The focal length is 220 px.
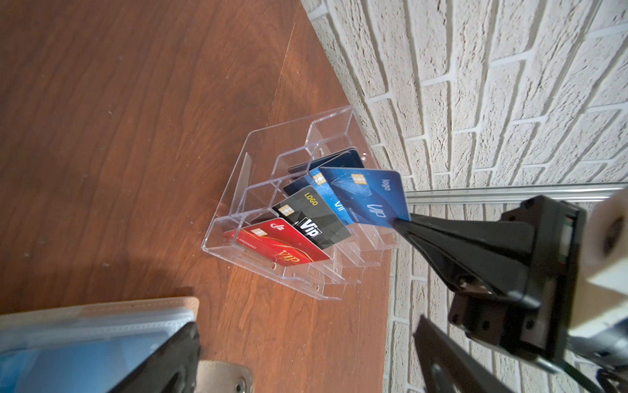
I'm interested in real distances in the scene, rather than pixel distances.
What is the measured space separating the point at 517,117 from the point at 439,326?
0.508 m

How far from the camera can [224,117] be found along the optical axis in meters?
0.178

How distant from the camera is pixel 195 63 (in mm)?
159

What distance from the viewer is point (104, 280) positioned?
11.5cm

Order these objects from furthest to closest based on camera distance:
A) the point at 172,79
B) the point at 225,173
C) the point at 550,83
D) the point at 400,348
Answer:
the point at 400,348 → the point at 550,83 → the point at 225,173 → the point at 172,79

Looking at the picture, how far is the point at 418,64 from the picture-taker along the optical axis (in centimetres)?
35.3

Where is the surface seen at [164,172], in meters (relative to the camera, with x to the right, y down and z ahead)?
(-0.092, -0.018, 0.140)

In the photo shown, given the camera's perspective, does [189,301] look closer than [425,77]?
Yes

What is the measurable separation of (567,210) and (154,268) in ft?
0.865

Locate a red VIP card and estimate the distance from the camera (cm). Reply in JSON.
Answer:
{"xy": [282, 244], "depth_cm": 18.8}

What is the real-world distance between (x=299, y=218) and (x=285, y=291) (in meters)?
0.105

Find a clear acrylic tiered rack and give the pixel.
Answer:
[237, 190]

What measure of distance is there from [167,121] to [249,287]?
0.449 feet

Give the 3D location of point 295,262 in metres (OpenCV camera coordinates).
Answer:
(-0.013, 0.057, 0.224)

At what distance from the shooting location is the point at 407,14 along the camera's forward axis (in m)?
0.294

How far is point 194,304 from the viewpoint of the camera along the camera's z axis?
148 millimetres

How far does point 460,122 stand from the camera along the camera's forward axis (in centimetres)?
44.7

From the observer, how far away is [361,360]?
0.445 metres

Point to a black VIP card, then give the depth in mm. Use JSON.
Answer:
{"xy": [313, 221], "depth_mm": 182}

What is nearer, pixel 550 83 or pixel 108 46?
pixel 108 46
